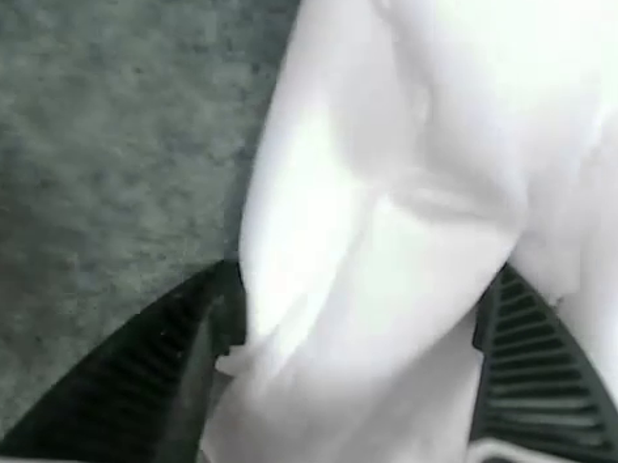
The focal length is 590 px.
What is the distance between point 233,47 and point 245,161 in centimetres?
2.1

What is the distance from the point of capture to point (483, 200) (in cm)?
11.4

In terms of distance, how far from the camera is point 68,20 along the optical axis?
100mm

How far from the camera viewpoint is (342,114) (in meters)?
0.108

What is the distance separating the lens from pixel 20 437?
0.275 feet

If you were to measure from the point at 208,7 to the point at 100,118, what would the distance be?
0.029 m

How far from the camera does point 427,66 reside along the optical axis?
104mm

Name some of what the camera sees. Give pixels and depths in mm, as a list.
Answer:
- folded white shirt [496,92]: 106 mm

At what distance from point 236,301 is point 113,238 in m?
0.028

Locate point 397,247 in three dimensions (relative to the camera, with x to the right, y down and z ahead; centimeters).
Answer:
(1.7, 0.3, 11.7)

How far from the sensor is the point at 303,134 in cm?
10.8

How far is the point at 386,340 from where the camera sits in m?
0.121

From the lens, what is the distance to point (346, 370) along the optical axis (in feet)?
0.404

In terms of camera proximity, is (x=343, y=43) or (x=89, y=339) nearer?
(x=343, y=43)

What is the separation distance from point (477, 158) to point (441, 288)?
0.026m

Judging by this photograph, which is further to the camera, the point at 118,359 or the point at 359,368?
the point at 359,368

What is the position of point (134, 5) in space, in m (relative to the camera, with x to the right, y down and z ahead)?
(-0.030, -0.039, 0.099)
